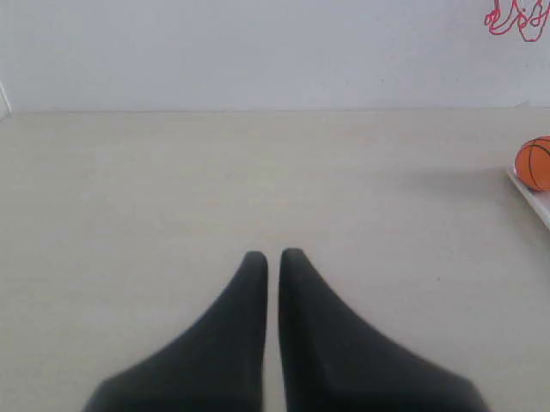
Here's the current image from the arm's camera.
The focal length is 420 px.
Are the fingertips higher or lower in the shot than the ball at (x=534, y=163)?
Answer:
lower
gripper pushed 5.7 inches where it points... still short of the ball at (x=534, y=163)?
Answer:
yes
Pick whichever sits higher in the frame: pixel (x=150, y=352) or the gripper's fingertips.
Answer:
the gripper's fingertips
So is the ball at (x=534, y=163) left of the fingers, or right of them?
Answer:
right
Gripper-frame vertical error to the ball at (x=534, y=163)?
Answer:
2.5 inches down
